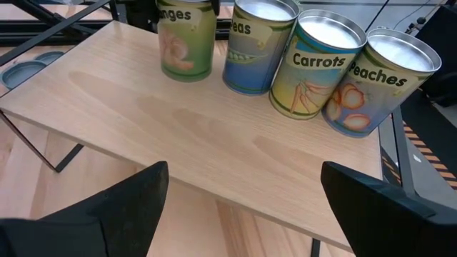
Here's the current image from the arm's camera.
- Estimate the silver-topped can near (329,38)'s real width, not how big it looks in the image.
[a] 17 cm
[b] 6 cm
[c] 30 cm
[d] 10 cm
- [b]
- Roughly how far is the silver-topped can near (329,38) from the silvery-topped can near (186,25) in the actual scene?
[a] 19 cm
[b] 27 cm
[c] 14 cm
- [c]
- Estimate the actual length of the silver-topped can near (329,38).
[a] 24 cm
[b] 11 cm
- [b]
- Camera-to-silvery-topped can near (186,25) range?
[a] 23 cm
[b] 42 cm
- [a]
